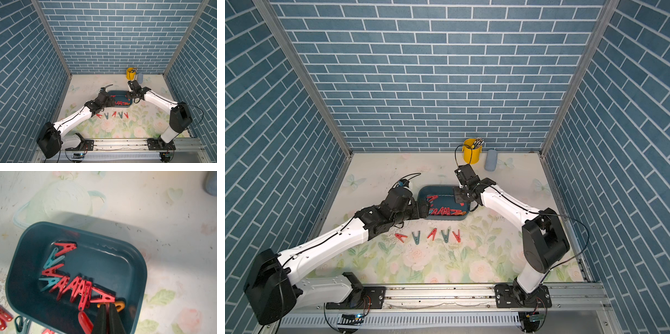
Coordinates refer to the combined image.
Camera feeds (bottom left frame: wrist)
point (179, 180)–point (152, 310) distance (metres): 0.287
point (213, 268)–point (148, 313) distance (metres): 0.158
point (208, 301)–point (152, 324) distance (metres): 0.118
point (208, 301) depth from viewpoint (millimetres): 187
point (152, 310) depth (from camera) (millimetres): 194
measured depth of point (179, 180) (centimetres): 22.9
